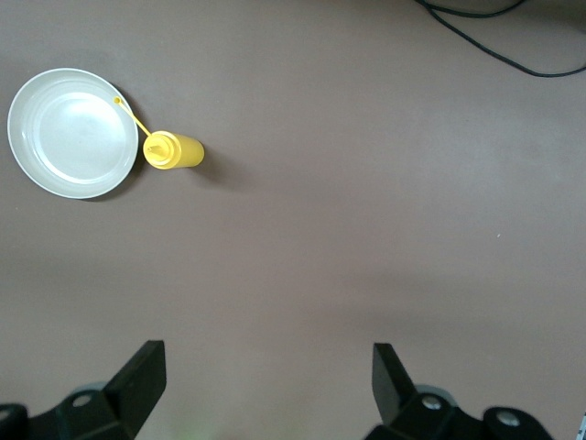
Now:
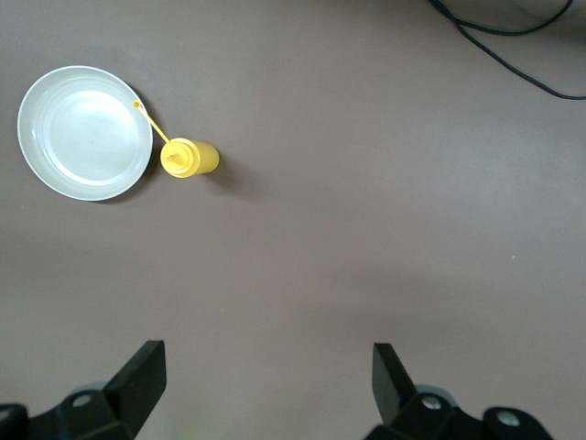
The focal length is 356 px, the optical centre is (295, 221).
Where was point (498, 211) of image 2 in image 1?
[481, 190]
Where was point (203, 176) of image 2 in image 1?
[189, 169]
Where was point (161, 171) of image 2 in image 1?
[148, 167]
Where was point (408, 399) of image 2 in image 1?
on the gripper
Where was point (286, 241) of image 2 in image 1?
[273, 230]
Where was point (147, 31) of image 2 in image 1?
[129, 32]
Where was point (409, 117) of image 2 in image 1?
[388, 103]
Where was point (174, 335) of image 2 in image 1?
[169, 327]
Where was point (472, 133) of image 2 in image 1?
[450, 115]
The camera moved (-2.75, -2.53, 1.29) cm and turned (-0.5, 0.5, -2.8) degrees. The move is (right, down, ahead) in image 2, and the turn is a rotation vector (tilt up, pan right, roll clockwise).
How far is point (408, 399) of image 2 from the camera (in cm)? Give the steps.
In image 1: it moves with the camera, so can't triangulate
Estimated depth ≈ 11.0 cm
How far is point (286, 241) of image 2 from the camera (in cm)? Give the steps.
In image 1: (273, 230)
Lens distortion: small
Without the rotation = (273, 230) rotated by (0.5, -0.5, 2.8) degrees = (270, 226)
Disparity in x = 270 - 286 = -16 px
Pixels from centre = 270 - 295 = -25 px
Depth = (focal length × move right - pixels from centre × move ahead) / disparity = (356 × (-2.75) - (-25) × 1.29) / (-16) = (-979 - (-32.25)) / (-16) = -946.75 / (-16) = 59.2 cm
